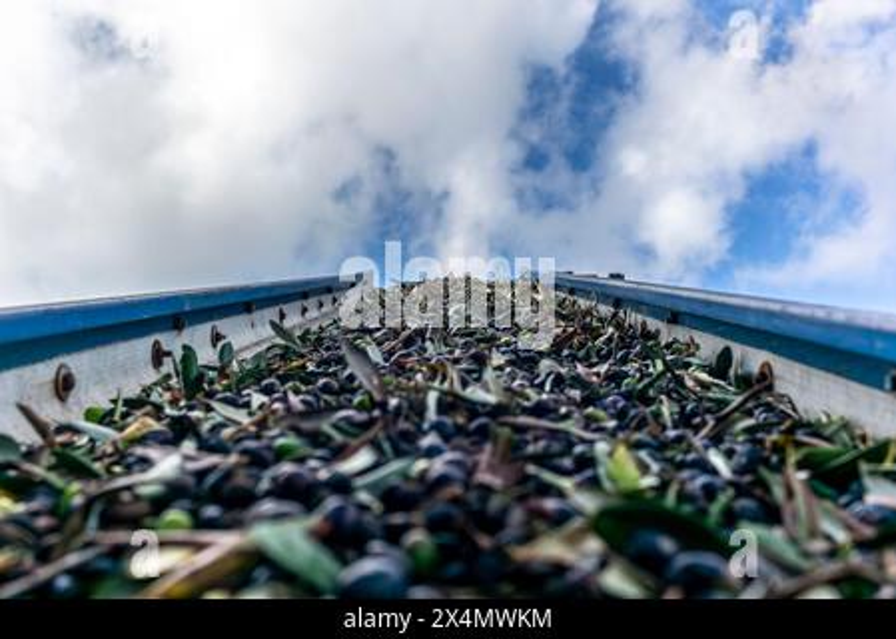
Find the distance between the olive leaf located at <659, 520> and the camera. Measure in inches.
Approximately 14.5 in
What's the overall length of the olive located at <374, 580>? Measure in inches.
Approximately 0.7 in
